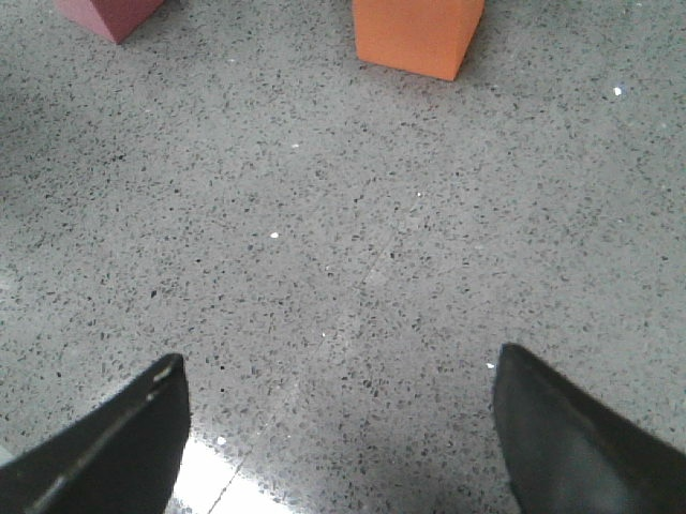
Question: Need the closer of pixel column 204, row 424 and pixel column 431, row 169 to the camera.
Answer: Pretty sure it's pixel column 204, row 424.

Question: Camera distance of pixel column 164, row 337?
Answer: Somewhere near 0.27 meters.

Question: How far into the scene is pixel column 459, row 299, counting from the camera?
Answer: 0.26 meters, roughly.

Question: Is pixel column 510, row 167 further away from the camera than pixel column 466, row 431?
Answer: Yes.

Question: Work out how far pixel column 189, row 256 is from the camera's viewpoint.
Answer: Pixel column 189, row 256 sits about 0.28 meters away.

Question: How far is pixel column 164, row 337 from pixel column 510, row 167?
Answer: They're about 0.20 meters apart.

